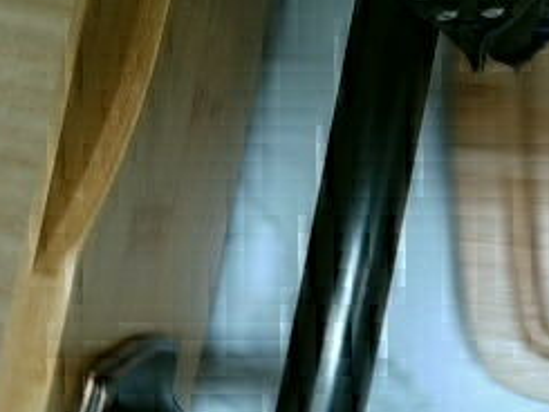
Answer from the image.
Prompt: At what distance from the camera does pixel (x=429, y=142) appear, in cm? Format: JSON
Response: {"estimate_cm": 22.7}

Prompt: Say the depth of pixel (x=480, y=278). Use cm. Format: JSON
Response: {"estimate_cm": 21.9}

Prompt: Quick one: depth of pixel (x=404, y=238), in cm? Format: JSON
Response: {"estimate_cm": 23.0}

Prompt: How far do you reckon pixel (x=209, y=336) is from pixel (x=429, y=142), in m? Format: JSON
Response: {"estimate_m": 0.101}

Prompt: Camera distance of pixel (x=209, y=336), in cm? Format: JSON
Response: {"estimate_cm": 24.5}

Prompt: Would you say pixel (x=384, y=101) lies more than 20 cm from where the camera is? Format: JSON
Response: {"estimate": false}

